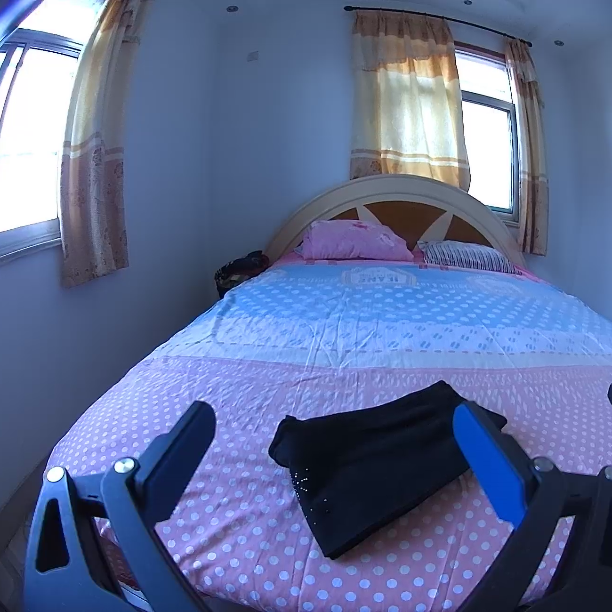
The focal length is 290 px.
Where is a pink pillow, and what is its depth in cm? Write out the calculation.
Position in the image: (342, 238)
Opposite edges: (303, 239), (405, 241)
Size in pixels = sqrt((405 - 303)**2 + (241 - 239)**2) = 102 px
Real size ~ 57.9 cm
Distance = focal length * real size / size in pixels = 290 * 57.9 / 102 = 164.6 cm
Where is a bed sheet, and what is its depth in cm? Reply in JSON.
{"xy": [305, 341], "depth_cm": 64.8}
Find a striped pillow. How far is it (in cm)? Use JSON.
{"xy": [457, 253], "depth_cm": 157.0}
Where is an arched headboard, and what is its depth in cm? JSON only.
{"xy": [420, 209], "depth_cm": 177.0}
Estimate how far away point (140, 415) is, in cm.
37.1
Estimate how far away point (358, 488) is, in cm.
25.5
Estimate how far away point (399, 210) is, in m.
1.792
